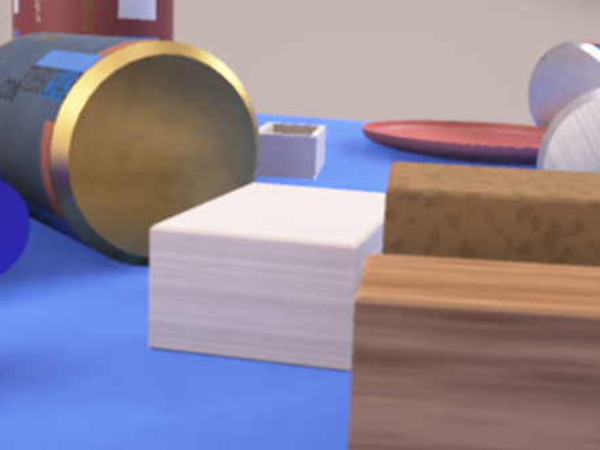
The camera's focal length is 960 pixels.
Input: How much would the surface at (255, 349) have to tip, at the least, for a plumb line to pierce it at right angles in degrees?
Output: 90
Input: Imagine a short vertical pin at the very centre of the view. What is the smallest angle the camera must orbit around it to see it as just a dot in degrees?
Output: 79
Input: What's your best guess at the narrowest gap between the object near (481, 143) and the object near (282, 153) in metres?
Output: 0.062
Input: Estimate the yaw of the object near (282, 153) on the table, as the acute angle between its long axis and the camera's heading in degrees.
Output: 5
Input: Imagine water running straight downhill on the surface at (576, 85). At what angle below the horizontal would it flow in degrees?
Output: 90
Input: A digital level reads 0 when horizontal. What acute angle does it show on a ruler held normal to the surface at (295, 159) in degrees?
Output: 0
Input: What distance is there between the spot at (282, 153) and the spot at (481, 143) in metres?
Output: 0.249
